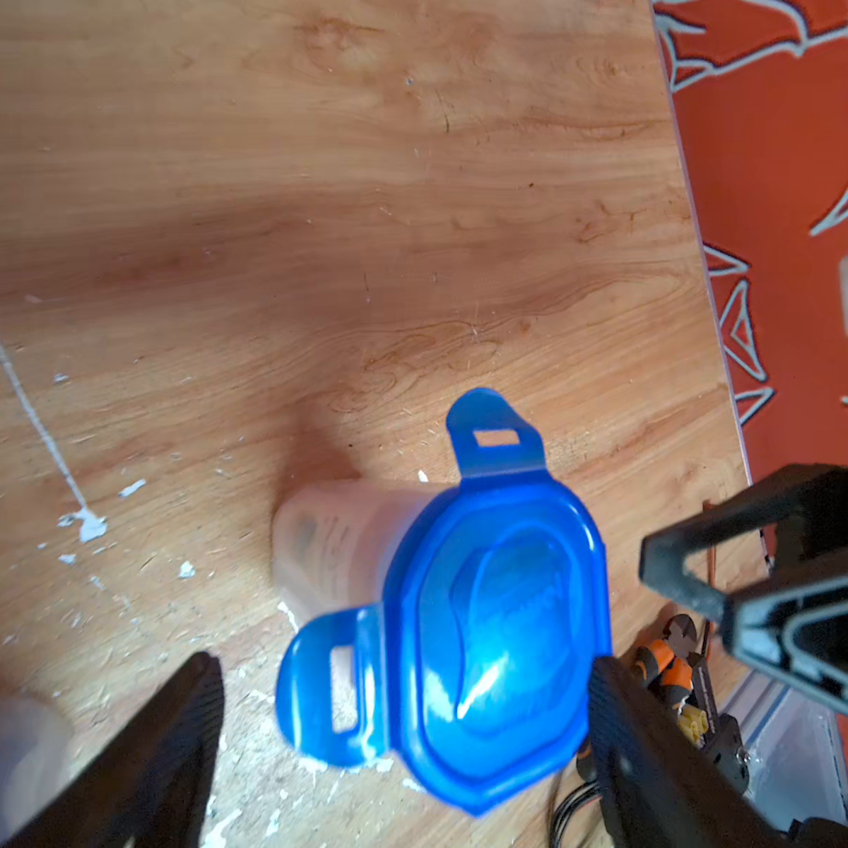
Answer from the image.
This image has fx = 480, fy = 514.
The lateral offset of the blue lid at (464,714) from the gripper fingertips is 1.3 cm right.
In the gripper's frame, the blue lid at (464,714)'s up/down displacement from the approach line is 3.2 cm down.
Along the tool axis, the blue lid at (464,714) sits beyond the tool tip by 1.3 cm.
